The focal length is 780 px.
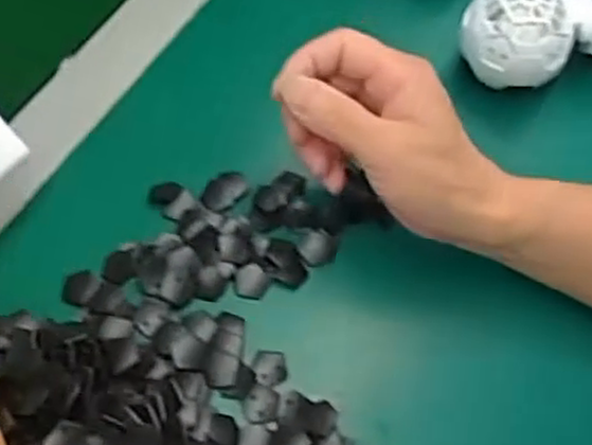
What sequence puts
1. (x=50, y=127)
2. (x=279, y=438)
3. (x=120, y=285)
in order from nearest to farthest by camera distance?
(x=279, y=438) < (x=120, y=285) < (x=50, y=127)

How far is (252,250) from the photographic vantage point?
0.418 m

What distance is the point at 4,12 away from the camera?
65.8 cm

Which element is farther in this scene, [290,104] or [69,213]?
[69,213]

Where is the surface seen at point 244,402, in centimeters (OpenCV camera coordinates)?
(-2.6, 8.8, 38.2)

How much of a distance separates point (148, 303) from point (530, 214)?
19.4 cm

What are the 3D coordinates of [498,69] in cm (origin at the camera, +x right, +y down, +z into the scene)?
(11.8, -8.9, 46.1)

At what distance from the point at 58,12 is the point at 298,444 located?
1.500 ft

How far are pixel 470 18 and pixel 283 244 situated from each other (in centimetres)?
18.0

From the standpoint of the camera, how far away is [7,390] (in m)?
0.359

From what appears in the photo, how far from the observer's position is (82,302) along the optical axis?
15.93 inches

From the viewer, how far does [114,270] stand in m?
0.412

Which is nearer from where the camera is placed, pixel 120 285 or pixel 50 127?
pixel 120 285

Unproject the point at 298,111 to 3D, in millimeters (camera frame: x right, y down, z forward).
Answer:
(1, -52, 371)

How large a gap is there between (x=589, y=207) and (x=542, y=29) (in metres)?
0.127

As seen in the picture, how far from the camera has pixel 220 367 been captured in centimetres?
38.9

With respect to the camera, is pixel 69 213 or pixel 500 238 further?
pixel 69 213

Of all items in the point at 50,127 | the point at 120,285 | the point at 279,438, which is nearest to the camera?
the point at 279,438

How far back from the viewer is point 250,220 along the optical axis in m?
0.431

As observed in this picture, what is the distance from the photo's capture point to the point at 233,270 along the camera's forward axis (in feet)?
1.355

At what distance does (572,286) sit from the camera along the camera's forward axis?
1.306 feet

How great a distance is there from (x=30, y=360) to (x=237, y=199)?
139 mm

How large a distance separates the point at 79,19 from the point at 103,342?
38.1 centimetres
